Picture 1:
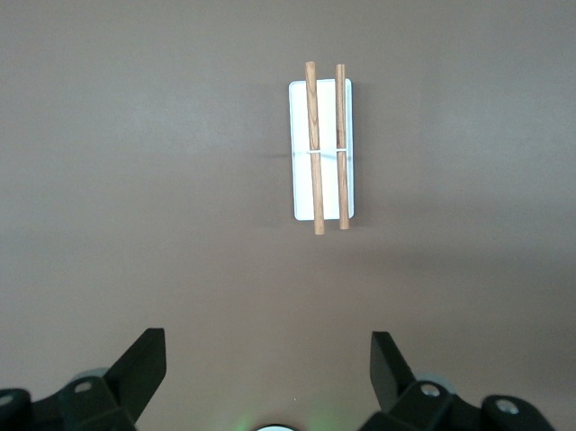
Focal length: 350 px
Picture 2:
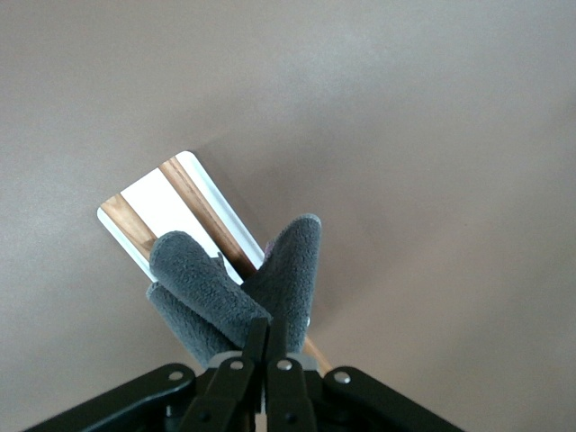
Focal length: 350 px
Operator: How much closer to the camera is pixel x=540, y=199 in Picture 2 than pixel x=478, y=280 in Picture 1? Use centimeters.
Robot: 11.1 cm
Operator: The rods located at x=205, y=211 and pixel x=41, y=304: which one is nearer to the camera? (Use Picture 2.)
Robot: The rods located at x=205, y=211
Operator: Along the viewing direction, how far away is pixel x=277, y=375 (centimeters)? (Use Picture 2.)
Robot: 11.5 cm
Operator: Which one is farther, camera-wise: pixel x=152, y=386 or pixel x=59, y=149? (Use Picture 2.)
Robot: Pixel x=59, y=149
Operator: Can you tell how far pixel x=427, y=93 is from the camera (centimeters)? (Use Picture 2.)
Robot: 43.7 cm
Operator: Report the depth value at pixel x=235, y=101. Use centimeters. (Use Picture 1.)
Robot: 61.1 cm
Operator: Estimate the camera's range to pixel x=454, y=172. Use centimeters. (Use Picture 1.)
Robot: 61.4 cm
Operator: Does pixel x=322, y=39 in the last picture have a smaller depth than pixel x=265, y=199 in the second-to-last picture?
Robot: Yes
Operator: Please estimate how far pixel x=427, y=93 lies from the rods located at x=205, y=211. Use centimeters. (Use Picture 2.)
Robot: 33.2 cm
